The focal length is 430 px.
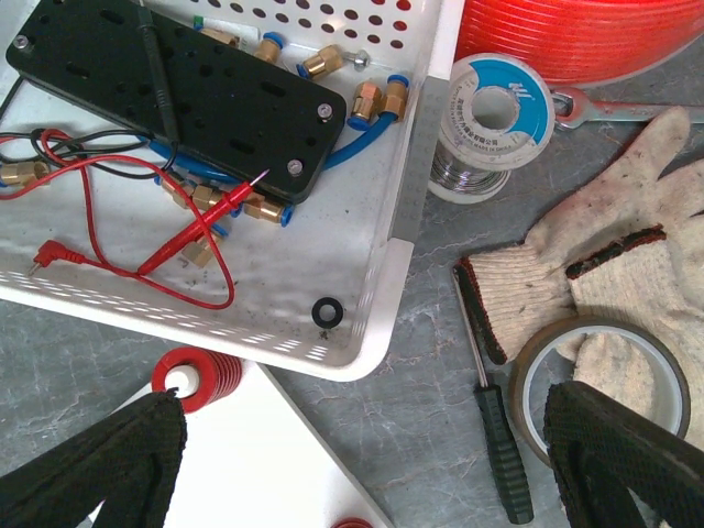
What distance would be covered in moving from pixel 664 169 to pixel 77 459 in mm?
343

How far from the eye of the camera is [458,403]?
0.254m

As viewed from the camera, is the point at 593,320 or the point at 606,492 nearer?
the point at 606,492

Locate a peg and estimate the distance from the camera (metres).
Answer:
(196, 376), 0.188 metres

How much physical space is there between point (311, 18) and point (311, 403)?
9.14 inches

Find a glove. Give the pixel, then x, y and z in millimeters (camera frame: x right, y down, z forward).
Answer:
(616,259), at (153, -2, 242)

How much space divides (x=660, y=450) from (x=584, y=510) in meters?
0.028

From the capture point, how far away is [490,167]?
0.700 feet

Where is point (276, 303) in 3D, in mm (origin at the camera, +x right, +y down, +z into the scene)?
(-44, 25, 258)

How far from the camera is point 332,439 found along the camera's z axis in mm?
250

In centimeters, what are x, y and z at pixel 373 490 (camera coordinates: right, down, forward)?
(1.4, 13.2, 24.6)

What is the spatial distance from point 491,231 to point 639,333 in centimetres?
10.0

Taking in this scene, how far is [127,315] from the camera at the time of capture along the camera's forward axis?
7.05 inches

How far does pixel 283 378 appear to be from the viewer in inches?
10.03

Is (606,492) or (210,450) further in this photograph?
(210,450)

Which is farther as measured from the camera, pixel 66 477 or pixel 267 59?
pixel 267 59

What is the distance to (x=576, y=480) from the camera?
0.268 ft

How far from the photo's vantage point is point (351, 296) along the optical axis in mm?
260

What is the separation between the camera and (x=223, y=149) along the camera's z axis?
0.244m
